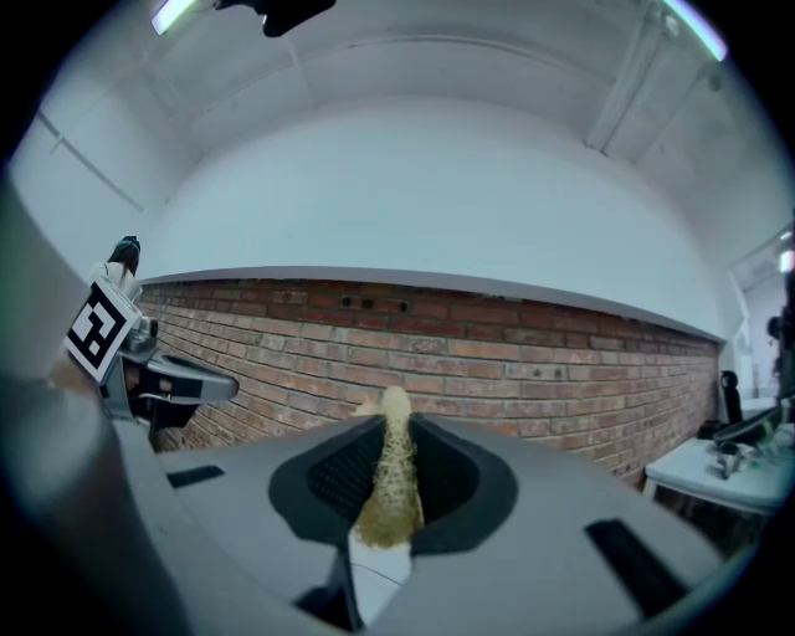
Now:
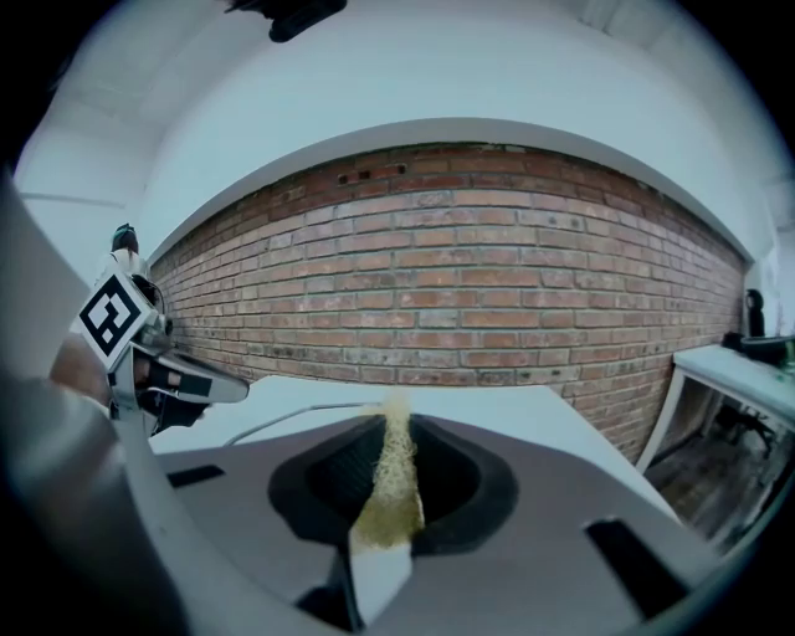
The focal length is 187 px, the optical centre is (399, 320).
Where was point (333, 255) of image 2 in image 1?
[322, 377]
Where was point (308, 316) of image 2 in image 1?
[286, 428]
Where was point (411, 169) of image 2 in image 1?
[413, 309]
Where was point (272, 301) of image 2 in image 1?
[251, 398]
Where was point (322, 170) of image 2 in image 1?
[328, 283]
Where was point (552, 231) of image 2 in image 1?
[535, 383]
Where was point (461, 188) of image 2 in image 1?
[456, 337]
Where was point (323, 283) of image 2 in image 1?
[307, 403]
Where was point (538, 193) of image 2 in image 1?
[528, 345]
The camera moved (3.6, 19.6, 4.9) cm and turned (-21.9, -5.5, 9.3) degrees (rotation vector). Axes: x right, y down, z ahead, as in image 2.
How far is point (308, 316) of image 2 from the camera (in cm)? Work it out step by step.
In image 1: (286, 428)
Lens distortion: too large to triangulate
Estimated depth ≈ 59.7 cm
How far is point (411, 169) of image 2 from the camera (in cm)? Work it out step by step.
In image 1: (413, 309)
Lens distortion: too large to triangulate
Estimated depth ≈ 47.9 cm
